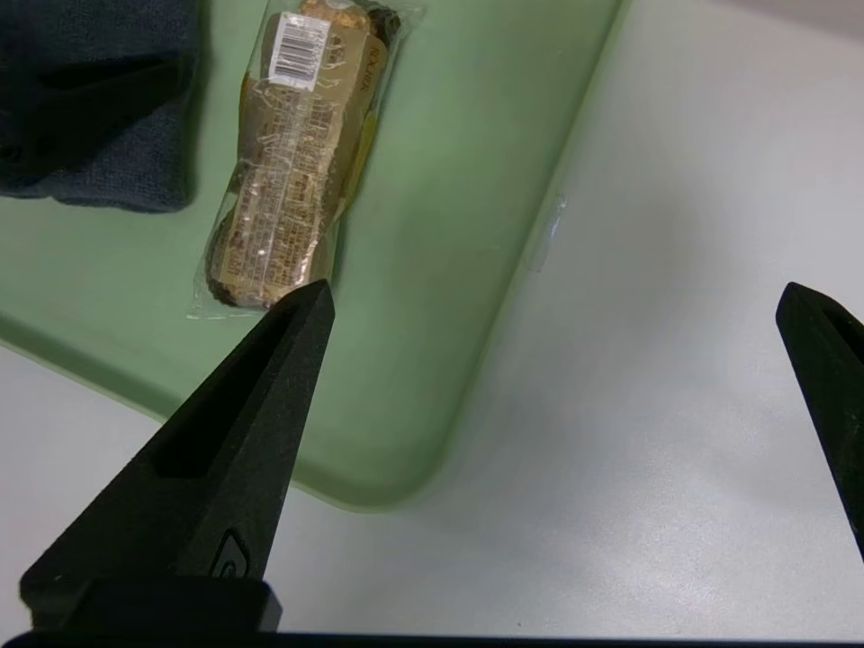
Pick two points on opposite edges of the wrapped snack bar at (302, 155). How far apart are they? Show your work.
True size ≈ 4.3 cm
Endpoints: (238, 140), (362, 169)
Apparent size = √((362 − 238)² + (169 − 140)²) = 127 px
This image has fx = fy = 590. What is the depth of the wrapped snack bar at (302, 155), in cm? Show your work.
Depth = focal length × true size ÷ apparent size = 590 × 4.3 ÷ 127 = 20.0 cm
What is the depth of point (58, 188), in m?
0.207
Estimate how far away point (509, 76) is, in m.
0.223
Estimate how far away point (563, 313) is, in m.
0.221
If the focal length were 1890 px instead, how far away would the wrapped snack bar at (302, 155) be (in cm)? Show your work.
Depth = focal length × true size ÷ apparent size = 1890 × 4.3 ÷ 127 = 64.0 cm
